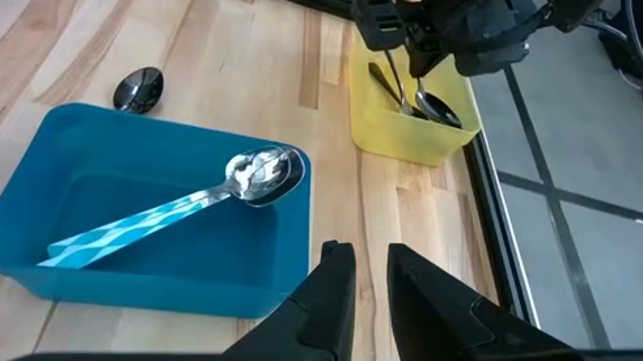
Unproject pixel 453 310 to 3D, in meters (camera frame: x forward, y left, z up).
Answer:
(0.069, -0.022, -0.021)

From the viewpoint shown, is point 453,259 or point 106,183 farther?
point 453,259

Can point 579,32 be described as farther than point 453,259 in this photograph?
Yes

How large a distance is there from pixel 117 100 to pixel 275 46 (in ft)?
0.676

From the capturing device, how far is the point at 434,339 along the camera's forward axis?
0.072 m

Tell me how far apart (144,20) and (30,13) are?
10.4 centimetres

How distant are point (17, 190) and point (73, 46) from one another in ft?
0.724

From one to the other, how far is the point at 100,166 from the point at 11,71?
0.138 metres

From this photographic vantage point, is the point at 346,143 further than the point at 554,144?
No

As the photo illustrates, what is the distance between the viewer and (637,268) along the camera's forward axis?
5.783 feet

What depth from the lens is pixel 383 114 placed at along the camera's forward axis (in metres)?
0.417

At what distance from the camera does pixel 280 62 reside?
1.671ft

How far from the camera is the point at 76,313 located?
0.284m

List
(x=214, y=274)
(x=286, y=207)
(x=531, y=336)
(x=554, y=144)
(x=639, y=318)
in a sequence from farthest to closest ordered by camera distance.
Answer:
1. (x=554, y=144)
2. (x=639, y=318)
3. (x=286, y=207)
4. (x=214, y=274)
5. (x=531, y=336)

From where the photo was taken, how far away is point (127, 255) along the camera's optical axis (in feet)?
1.036

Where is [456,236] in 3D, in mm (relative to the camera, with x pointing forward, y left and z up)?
(425, -137, -56)

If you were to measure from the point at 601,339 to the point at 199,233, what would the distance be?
166.6cm

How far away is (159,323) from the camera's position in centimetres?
29.5

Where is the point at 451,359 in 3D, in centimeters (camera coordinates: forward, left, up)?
(6.4, -2.0, -2.8)

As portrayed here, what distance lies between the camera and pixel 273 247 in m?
0.353

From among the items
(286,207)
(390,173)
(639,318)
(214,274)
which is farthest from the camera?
(639,318)

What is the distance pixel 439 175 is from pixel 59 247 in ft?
1.182

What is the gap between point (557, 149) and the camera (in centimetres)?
212.8
